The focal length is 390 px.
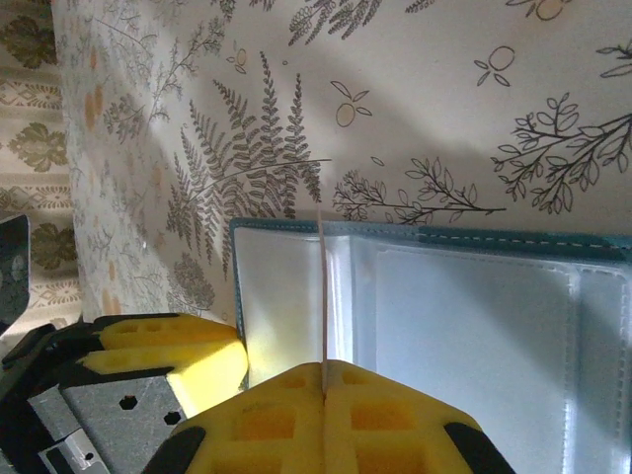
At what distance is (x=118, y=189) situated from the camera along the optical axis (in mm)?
335

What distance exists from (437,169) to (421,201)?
0.41 inches

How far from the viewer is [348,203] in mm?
133

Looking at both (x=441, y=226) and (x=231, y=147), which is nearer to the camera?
(x=441, y=226)

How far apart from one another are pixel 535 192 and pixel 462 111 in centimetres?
2.8

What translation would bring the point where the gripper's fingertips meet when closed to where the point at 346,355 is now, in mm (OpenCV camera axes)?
(8, 5, 40)

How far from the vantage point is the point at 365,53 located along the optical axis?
121mm

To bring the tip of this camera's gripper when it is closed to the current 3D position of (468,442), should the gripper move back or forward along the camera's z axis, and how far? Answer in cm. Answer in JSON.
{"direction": "back", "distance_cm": 3.5}

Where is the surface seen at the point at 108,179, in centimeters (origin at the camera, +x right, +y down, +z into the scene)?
(-19.8, -5.4, 35.9)

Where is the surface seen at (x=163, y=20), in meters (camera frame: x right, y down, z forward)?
(-0.095, -0.132, 0.232)

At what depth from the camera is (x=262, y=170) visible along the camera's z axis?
0.556 feet

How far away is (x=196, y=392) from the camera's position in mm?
149

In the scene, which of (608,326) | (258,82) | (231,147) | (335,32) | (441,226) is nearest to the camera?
(608,326)

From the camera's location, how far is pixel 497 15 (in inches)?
3.57

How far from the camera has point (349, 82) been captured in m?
0.127

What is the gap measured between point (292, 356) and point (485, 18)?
0.413ft

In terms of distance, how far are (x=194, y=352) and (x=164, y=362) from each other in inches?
0.51

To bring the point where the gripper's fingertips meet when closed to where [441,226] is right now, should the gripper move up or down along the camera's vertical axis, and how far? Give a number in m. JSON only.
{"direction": "up", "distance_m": 0.038}

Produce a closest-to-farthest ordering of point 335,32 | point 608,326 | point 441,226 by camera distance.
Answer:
point 608,326
point 441,226
point 335,32

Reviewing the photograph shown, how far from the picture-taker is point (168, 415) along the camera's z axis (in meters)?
0.145

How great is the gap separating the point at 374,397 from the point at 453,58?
8.5 centimetres

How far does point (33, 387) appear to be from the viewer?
14.4cm

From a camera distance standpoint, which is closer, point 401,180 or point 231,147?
point 401,180

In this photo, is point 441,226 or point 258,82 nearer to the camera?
point 441,226

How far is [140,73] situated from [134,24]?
0.035 m

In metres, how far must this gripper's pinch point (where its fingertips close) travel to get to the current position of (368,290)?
0.038

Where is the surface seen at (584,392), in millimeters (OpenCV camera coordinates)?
(56, 33, 81)
